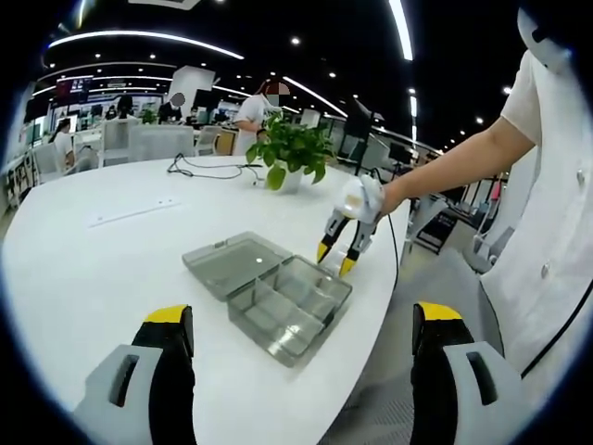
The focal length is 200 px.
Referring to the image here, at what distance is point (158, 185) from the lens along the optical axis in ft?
1.78

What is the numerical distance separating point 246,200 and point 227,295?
43.3 cm

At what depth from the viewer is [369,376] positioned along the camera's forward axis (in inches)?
7.64

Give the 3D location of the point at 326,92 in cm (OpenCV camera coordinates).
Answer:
(68.3, -347.8, 438.9)

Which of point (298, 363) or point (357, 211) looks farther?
point (357, 211)

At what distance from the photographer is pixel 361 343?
9.70 inches

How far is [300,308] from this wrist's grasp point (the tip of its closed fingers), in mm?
190

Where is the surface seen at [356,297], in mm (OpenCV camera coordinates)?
(105, 143, 342)

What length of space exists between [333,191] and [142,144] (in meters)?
1.11

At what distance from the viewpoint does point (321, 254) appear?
1.306 feet

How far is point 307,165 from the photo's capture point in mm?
730

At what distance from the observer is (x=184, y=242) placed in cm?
34.8

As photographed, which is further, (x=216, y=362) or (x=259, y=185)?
(x=259, y=185)

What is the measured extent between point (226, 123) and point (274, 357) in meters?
5.45

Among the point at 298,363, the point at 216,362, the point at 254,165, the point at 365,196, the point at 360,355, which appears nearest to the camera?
the point at 216,362

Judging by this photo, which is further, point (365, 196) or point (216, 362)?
point (365, 196)

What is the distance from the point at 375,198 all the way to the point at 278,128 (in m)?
0.57

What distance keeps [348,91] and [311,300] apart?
5.20 metres

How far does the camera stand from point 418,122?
4.11 m

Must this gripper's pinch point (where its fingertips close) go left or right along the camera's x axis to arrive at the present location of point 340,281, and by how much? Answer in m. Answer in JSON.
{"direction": "right", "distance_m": 0.061}

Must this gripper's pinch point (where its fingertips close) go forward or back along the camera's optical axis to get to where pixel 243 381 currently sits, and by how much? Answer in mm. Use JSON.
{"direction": "forward", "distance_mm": 44}

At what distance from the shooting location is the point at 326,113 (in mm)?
5156

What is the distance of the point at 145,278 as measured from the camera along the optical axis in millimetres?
232

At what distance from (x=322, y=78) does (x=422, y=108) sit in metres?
2.48

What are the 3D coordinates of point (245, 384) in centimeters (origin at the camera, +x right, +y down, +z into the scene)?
(-6.3, 18.3, 15.7)

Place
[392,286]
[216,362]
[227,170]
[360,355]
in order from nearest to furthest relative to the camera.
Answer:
[216,362], [360,355], [392,286], [227,170]

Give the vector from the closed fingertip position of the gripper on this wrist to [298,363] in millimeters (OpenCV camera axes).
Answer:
(-6, 121, 85)
